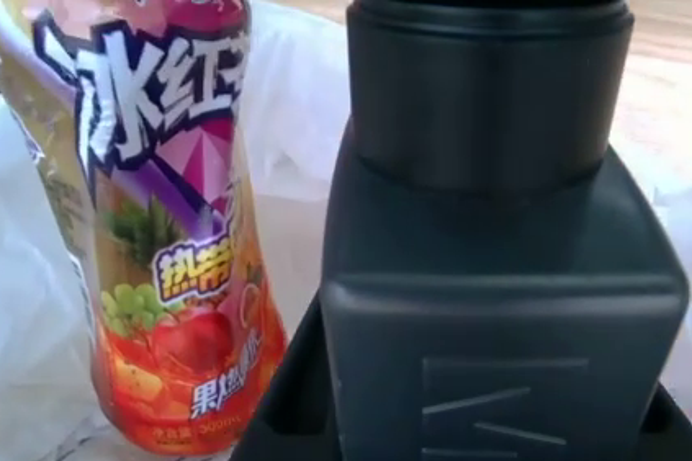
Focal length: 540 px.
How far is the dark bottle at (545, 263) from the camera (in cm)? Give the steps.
True size ≈ 3.7 cm
Edge pixels: (324, 263), (678, 263)
Apparent size = 678 - 324 = 354 px
Distance from the camera = focal length · true size / apparent size = 540 · 3.7 / 354 = 5.6 cm
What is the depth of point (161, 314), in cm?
15.8
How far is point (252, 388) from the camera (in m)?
0.18
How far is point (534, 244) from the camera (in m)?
0.06
